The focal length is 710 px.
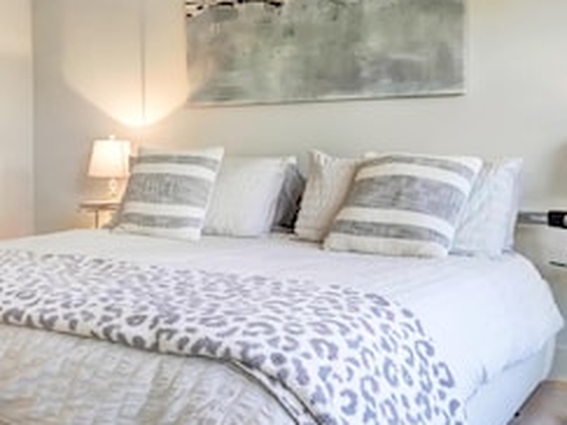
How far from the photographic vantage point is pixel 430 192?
2.85 metres

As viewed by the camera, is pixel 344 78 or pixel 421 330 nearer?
pixel 421 330

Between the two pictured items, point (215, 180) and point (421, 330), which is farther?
point (215, 180)

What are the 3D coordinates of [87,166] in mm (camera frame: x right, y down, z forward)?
(-1248, -287, 4367)

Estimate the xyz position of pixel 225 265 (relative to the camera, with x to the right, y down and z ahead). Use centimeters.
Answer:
(-20, 17, 237)

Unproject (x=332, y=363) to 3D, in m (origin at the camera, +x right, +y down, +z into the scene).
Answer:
(0.08, 0.28, 1.39)

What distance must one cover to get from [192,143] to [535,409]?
6.91 ft

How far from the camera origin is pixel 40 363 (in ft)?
4.94

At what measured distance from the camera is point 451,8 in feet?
11.0

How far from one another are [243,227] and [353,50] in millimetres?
1043

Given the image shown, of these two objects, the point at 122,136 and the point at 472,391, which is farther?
the point at 122,136

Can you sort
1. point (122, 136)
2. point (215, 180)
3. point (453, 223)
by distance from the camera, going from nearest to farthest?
point (453, 223) → point (215, 180) → point (122, 136)

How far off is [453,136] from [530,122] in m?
0.31

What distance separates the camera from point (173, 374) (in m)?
1.38

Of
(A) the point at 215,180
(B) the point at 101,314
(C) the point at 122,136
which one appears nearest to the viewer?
(B) the point at 101,314

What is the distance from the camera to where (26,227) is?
4602 mm

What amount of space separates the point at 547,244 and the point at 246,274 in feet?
5.38

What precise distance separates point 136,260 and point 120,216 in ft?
3.31

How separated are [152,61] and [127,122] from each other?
40 cm

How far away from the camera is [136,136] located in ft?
13.8

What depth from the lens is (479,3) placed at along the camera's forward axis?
332cm

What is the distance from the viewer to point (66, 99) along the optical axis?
4.43m

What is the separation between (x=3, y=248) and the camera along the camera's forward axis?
96.6 inches
